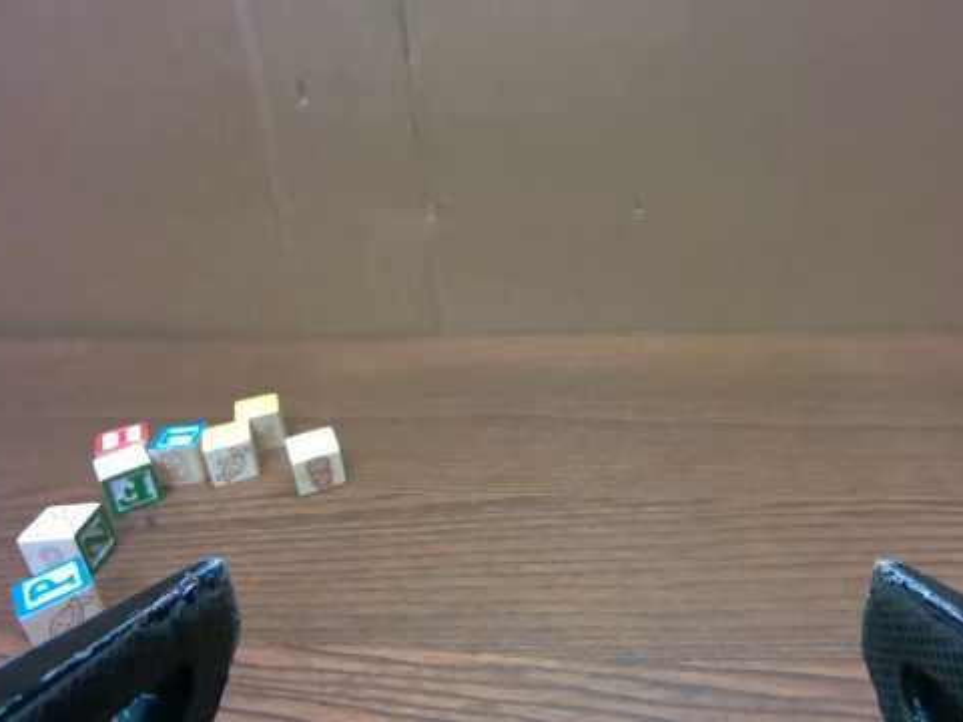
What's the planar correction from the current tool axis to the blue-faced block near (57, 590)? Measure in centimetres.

The alignment correction needed for the blue-faced block near (57, 590) in the tool frame is 24.0 cm to the left and 16.3 cm down.

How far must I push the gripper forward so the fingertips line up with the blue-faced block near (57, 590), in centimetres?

Around 16.6 cm forward.

